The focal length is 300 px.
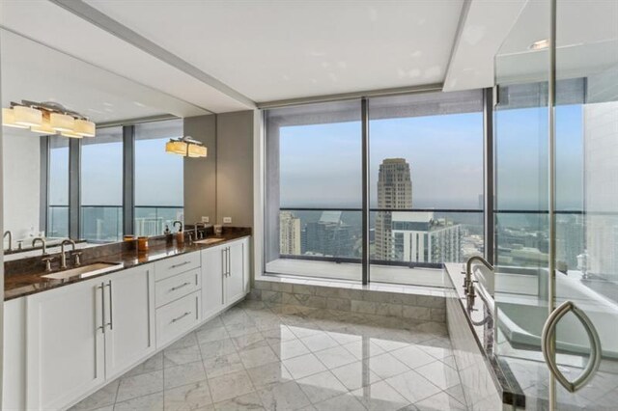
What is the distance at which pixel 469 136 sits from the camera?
363cm

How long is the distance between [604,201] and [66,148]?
345 centimetres

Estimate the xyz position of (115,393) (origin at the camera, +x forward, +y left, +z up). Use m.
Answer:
(2.16, 1.39, -1.34)

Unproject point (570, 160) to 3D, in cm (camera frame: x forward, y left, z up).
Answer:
(122, -106, 18)

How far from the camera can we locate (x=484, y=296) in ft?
7.10

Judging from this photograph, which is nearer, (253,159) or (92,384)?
(92,384)

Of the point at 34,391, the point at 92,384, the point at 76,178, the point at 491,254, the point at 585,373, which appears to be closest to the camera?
the point at 585,373

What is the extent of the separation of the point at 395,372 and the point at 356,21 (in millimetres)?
2737

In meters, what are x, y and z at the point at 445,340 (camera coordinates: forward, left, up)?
(3.00, -1.36, -1.34)

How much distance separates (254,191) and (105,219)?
1.76 meters

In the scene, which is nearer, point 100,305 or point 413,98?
point 100,305

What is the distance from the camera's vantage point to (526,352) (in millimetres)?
1399

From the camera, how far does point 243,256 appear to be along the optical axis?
405 centimetres

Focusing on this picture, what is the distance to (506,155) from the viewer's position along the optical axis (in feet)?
6.01

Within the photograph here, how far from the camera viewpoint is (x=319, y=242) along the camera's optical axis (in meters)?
4.35

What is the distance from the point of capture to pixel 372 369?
2473mm

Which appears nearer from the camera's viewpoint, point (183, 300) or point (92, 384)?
point (92, 384)

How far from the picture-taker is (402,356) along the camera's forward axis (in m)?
2.69

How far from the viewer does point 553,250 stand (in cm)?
125

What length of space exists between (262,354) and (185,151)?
2486 mm

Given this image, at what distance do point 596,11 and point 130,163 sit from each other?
3.60m

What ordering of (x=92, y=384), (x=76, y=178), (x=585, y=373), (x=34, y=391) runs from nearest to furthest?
1. (x=585, y=373)
2. (x=34, y=391)
3. (x=92, y=384)
4. (x=76, y=178)

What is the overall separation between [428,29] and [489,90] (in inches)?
65.7
